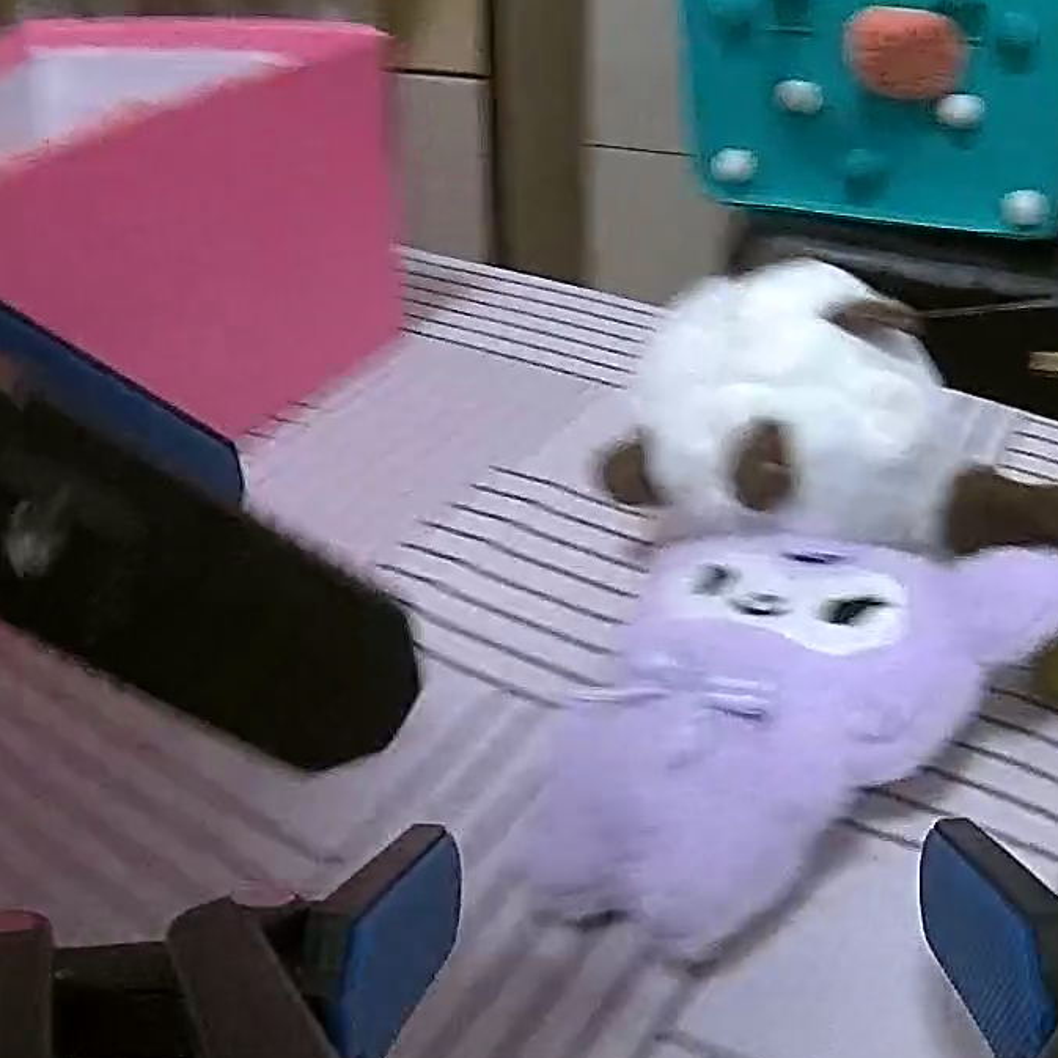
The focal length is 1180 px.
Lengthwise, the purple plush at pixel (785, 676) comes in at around 0.095 meters.
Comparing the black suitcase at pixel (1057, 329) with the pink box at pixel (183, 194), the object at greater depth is the black suitcase.
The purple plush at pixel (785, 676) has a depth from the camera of 0.199 meters.
